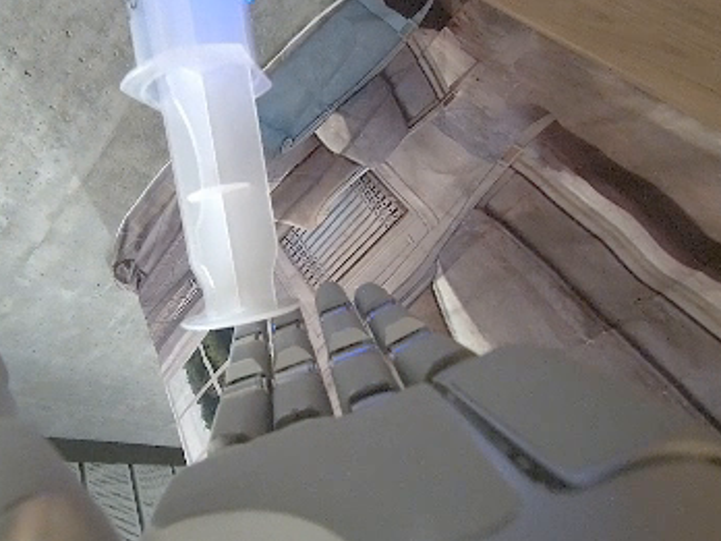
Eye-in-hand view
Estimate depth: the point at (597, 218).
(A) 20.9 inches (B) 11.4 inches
A
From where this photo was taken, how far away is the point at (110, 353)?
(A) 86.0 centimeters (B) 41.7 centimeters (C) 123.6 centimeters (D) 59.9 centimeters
C
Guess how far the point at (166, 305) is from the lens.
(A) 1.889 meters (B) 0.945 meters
B
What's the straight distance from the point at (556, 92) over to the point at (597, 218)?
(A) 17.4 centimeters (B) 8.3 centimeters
A
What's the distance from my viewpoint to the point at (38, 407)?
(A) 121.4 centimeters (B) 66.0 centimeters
A
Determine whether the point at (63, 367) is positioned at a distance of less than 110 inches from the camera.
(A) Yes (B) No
A
